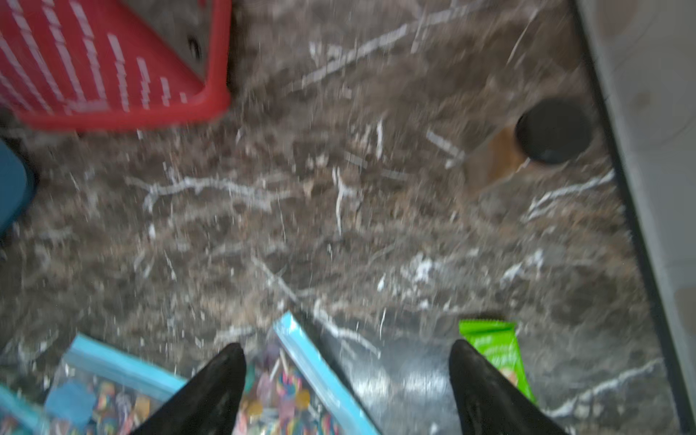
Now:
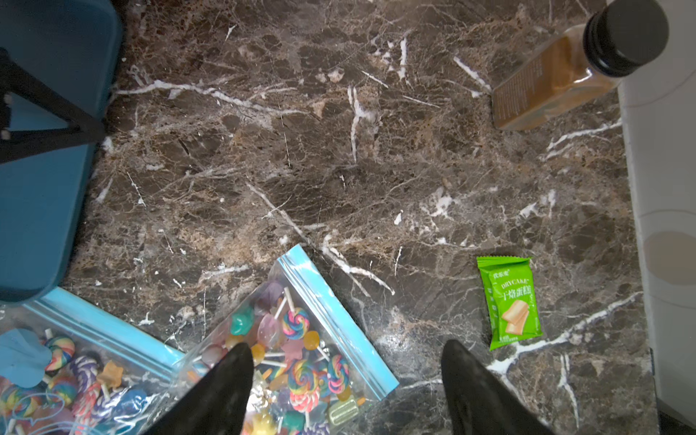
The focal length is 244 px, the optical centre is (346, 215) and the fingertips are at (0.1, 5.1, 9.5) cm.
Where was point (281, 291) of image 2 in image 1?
[277, 354]
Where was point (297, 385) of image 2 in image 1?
out of view
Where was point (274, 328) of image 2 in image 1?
[270, 388]
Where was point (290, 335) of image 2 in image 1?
[284, 394]
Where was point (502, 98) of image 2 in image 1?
[473, 167]
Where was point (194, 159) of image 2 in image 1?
[212, 239]
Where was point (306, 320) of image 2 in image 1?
[298, 381]
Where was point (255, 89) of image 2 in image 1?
[257, 177]
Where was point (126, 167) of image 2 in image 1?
[164, 249]
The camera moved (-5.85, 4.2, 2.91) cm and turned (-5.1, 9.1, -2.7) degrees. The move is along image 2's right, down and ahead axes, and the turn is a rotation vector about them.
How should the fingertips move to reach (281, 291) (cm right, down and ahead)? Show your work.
Match in image 1: (277, 354)
Lens distortion: small
Without the rotation = (277, 354) rotated by (5.1, -9.1, 2.7) degrees = (231, 330)
Parallax in x = 231 - 281 = -50 px
Pixels from centre = 231 - 346 = -115 px
Depth = (focal length * move right - pixels from centre * move ahead) / parallax = (244 * (-5.85) - (-115) * 2.91) / (-50) = (-1427.4 - (-334.65)) / (-50) = -1092.75 / (-50) = 21.9 cm
Right of the camera: about -5.8 cm
Down from the camera: about 6.4 cm
From the fingertips = (right, down, depth) - fingertips = (-5.8, 6.4, 21.9) - (0.1, 5.1, 9.5) = (-5.9, 1.3, 12.4) cm
Between the fingers? no
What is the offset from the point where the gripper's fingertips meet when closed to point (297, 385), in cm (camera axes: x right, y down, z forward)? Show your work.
Match in image 1: out of view, so can't triangulate
Depth: about 21.2 cm
Right of the camera: about -4.3 cm
Down from the camera: about 13.8 cm
From the fingertips = (right, down, depth) - fingertips = (-4.3, 13.8, 21.2) - (0.1, 5.1, 9.5) = (-4.4, 8.7, 11.7) cm
Between the fingers? no
